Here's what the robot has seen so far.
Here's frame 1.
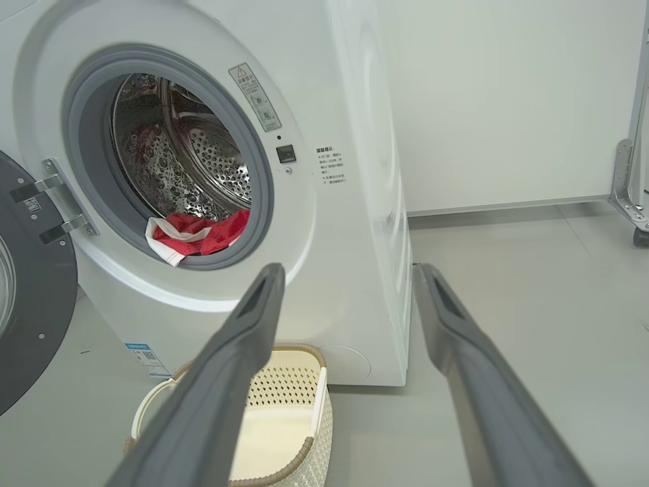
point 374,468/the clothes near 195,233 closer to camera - point 374,468
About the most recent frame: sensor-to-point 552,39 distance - 26 in
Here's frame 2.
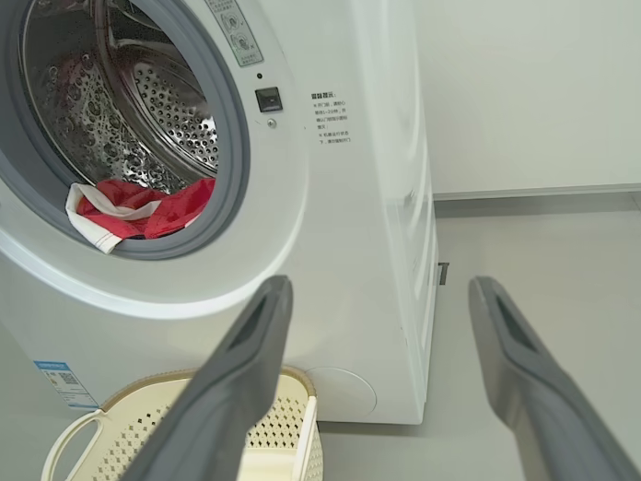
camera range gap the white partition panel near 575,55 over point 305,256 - 13 in
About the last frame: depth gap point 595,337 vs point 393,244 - 8 in
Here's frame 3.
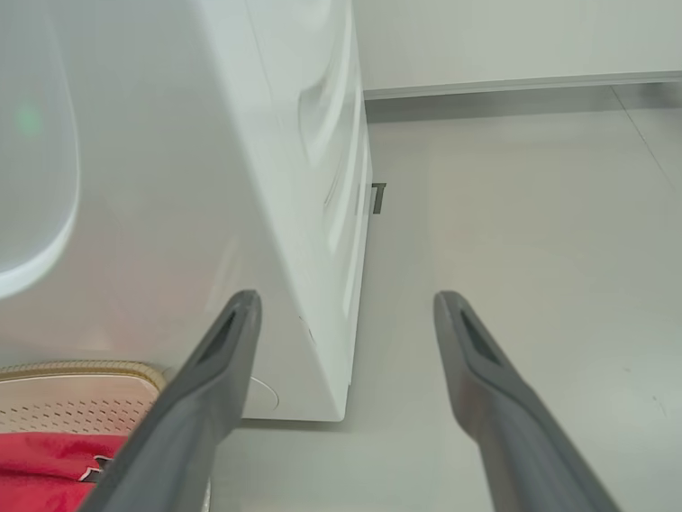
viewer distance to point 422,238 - 22 in
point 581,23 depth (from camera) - 25 in
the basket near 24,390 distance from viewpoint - 14 in
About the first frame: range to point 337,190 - 14 in
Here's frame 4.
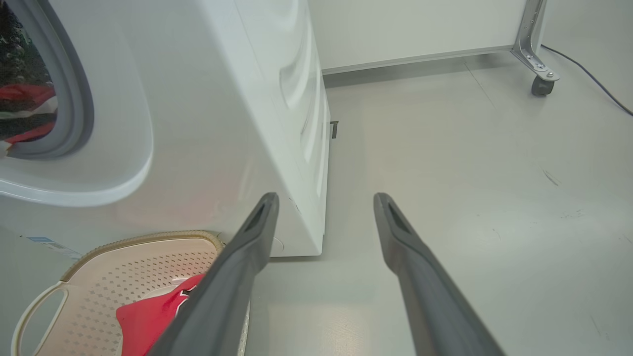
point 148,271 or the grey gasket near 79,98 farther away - point 148,271
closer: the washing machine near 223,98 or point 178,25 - point 178,25
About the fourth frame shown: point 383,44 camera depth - 25 in
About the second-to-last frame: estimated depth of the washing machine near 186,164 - 8 in
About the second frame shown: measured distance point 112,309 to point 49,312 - 4 in
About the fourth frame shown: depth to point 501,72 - 26 in
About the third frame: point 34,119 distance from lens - 8 in
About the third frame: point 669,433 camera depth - 14 in
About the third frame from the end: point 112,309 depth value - 21 in
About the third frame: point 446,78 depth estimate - 28 in
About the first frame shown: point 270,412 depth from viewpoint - 22 in
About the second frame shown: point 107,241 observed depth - 19 in
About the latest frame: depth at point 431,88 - 26 in
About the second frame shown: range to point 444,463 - 20 in
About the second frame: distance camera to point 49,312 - 22 in
